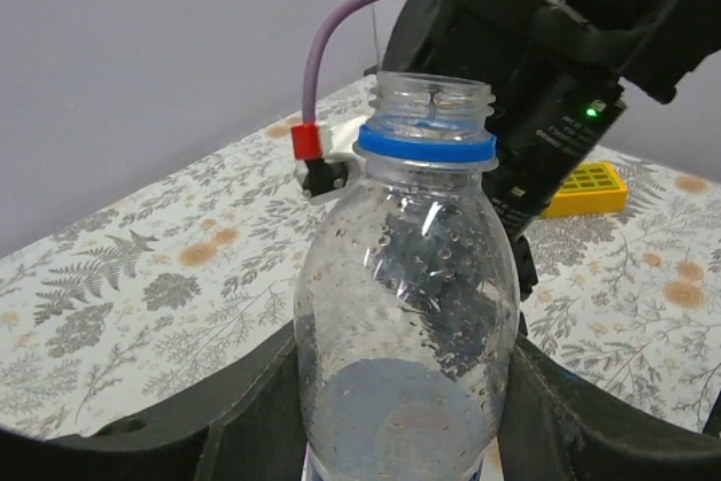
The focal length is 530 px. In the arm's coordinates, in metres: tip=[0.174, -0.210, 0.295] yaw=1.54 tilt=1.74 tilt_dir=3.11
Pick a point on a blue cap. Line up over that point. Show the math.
Blue cap: pixel (370, 141)
Where the gripper would land: (404, 331)
Gap right in the picture ≈ -0.006 m
Gap up in the picture ≈ -0.002 m
Picture right, in the arm's axes = (cos(yaw), sin(yaw)) = (cos(1.54), sin(1.54)) = (0.031, 1.000)
Picture up, in the arm's axes = (-sin(yaw), cos(yaw)) = (-1.000, 0.031)
Move = gap right × picture right + gap up × picture up = -0.006 × (0.031, 1.000) + (-0.002) × (-1.000, 0.031) = (0.002, -0.006) m
Goal = tip + move = (0.174, -0.210) + (0.002, -0.006) = (0.176, -0.216) m
Length of the move = √(0.002² + (-0.006)²) = 0.006 m
Already lined up (within 0.02 m)? 0.006 < 0.02, so yes
